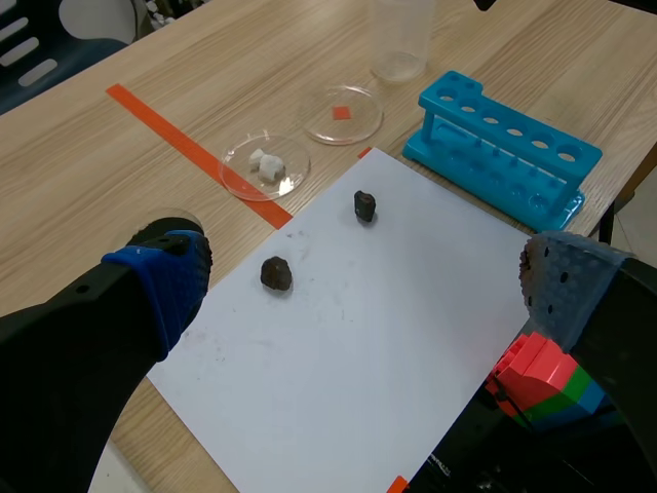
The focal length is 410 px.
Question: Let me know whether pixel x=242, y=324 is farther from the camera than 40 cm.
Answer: No.

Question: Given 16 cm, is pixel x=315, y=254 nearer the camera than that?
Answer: No.

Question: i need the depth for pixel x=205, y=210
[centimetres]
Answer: About 39.2 cm.

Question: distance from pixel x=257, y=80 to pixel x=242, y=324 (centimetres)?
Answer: About 31.9 cm.

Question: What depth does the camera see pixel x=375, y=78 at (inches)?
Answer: About 19.1 in.

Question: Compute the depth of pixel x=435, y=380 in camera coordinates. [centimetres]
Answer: About 29.6 cm.

